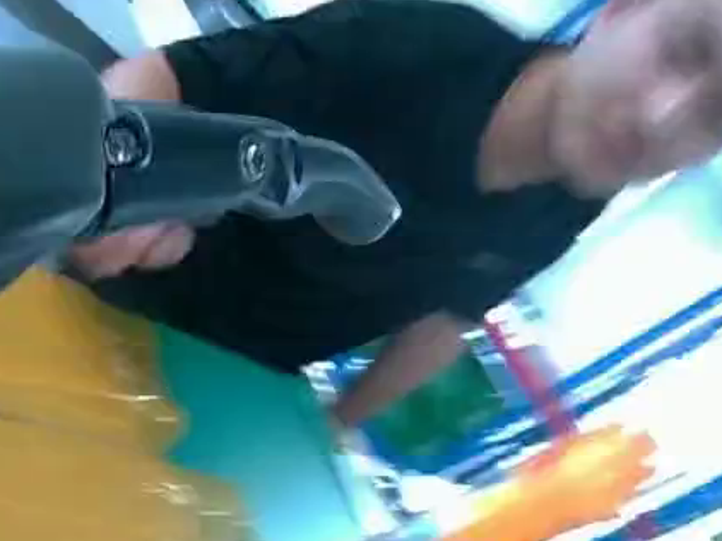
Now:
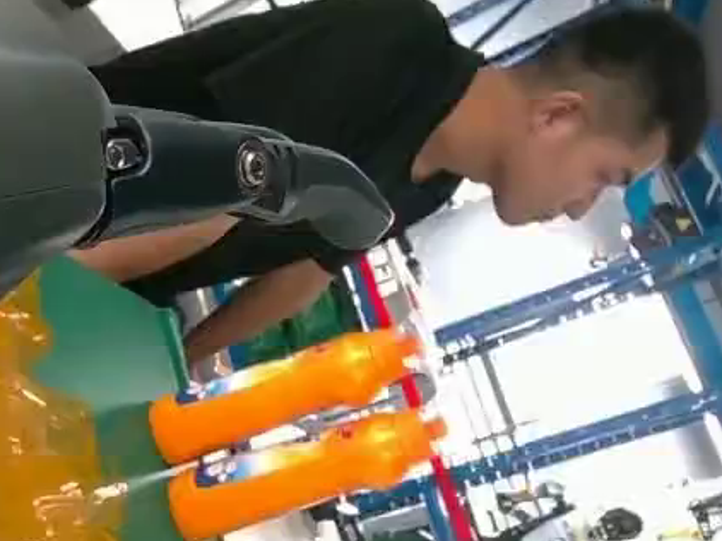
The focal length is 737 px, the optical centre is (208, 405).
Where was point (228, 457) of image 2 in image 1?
[406, 523]
